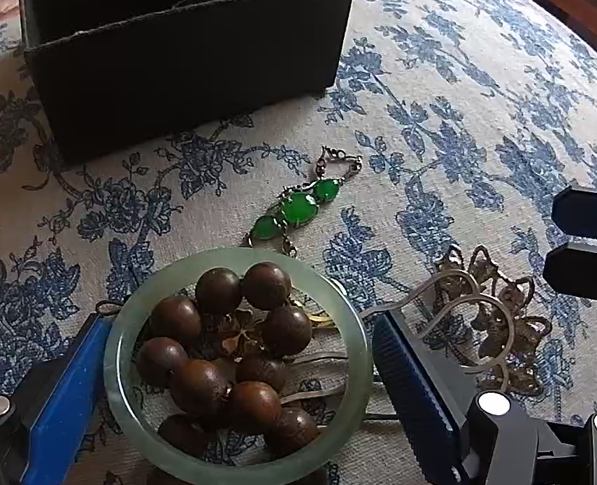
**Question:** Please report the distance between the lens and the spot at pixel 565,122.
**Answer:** In this image, the depth of the spot at pixel 565,122 is roughly 21.7 cm.

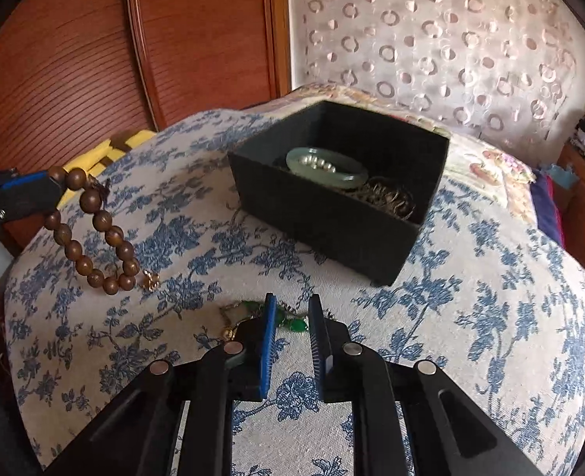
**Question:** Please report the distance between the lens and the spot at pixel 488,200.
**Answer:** In this image, the depth of the spot at pixel 488,200 is roughly 19.0 cm.

